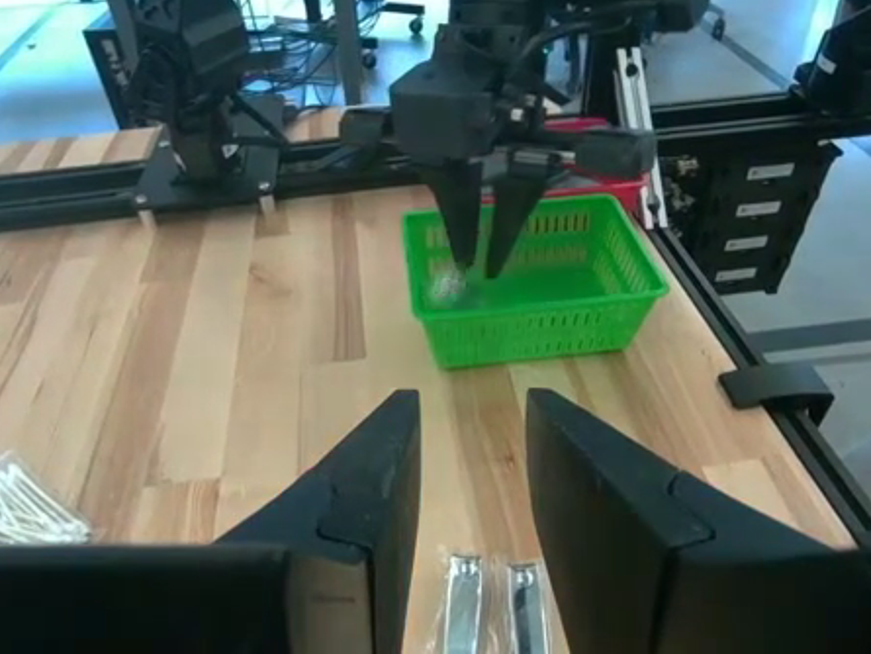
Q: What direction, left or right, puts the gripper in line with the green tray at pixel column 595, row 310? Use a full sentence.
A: In this image, the green tray at pixel column 595, row 310 sits on the gripper's right.
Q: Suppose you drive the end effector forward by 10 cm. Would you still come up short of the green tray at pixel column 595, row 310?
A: yes
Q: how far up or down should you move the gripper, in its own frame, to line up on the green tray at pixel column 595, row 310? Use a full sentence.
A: In the tool frame, the vertical correction needed to align with the green tray at pixel column 595, row 310 is 7.5 cm down.
